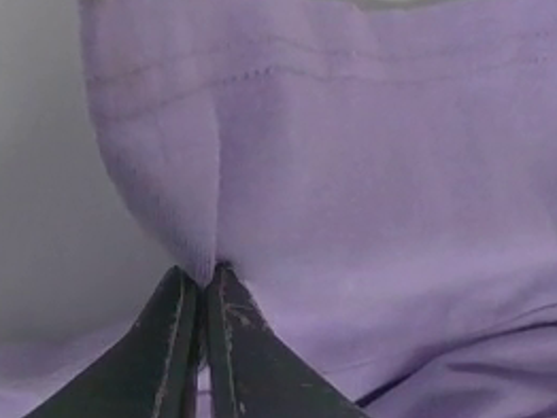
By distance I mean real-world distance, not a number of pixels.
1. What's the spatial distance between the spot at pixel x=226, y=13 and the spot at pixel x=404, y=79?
5.4 centimetres.
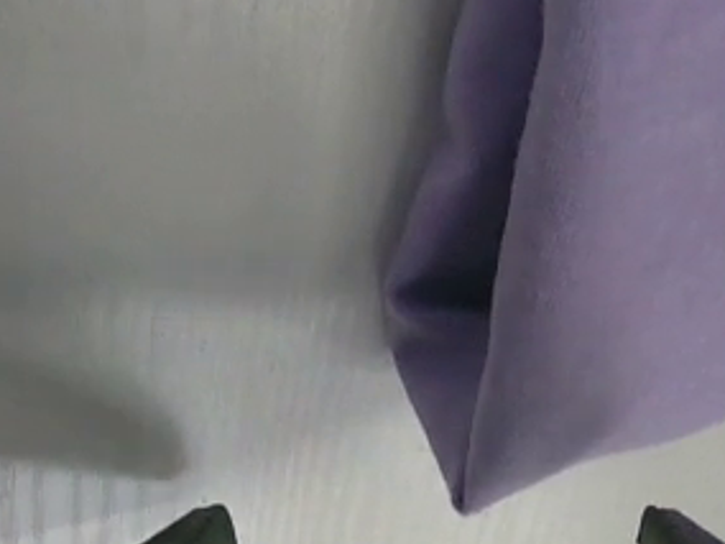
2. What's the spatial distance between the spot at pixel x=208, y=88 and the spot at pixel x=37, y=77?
1.9 centimetres.
